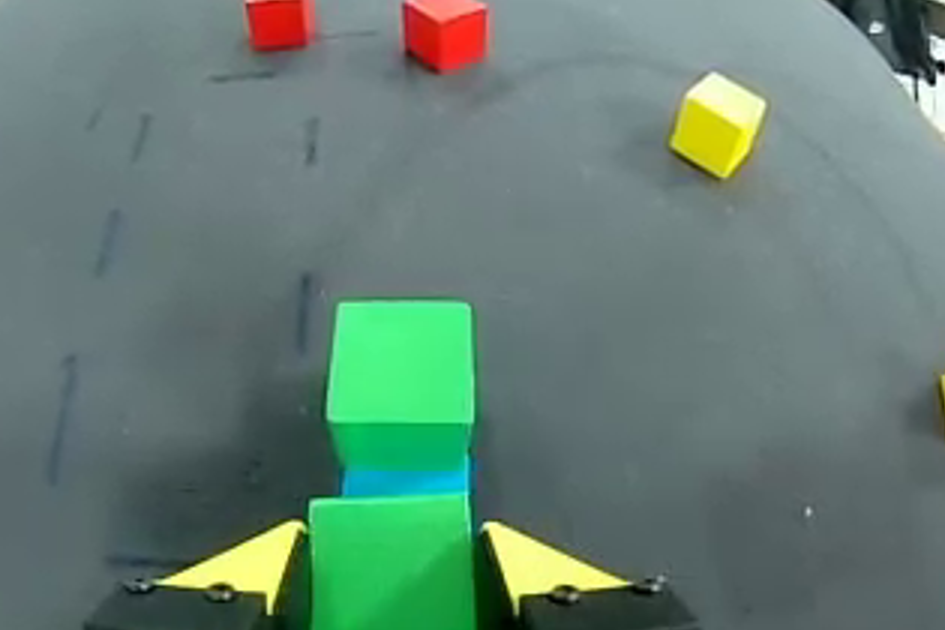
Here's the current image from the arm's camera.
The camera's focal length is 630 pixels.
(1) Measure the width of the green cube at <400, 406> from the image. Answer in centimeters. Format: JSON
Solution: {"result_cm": 3.0}
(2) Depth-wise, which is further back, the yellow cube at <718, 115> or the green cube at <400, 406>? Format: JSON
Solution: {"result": "yellow cube"}
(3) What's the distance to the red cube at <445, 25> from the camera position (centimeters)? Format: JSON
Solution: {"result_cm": 27.7}
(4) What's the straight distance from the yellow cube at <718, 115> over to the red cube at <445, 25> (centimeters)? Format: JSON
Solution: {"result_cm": 13.1}
